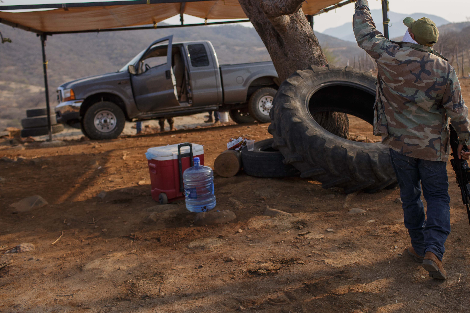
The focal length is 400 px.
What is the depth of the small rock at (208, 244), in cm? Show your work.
Endpoints: (188, 243), (223, 243)
Actual size ~ 28.3 cm
Size in pixels = 223 - 188 = 35 px
Distance from the camera = focal length * actual size / size in pixels = 400 * 28.3 / 35 = 323.4 cm
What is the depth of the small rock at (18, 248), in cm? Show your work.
Endpoints: (6, 251), (34, 247)
Actual size ~ 24.0 cm
Size in pixels = sqrt((34 - 6)**2 + (251 - 247)**2) = 28 px
Distance from the camera = focal length * actual size / size in pixels = 400 * 24.0 / 28 = 342.9 cm
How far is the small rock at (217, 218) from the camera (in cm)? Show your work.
Endpoints: (193, 219), (236, 215)
Actual size ~ 39.8 cm
Size in pixels = sqrt((236 - 193)**2 + (219 - 215)**2) = 43 px
Distance from the camera = focal length * actual size / size in pixels = 400 * 39.8 / 43 = 370.2 cm
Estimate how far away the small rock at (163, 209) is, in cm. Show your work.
Endpoints: (146, 211), (177, 205)
Actual size ~ 33.9 cm
Size in pixels = sqrt((177 - 146)**2 + (211 - 205)**2) = 32 px
Distance from the camera = focal length * actual size / size in pixels = 400 * 33.9 / 32 = 423.8 cm
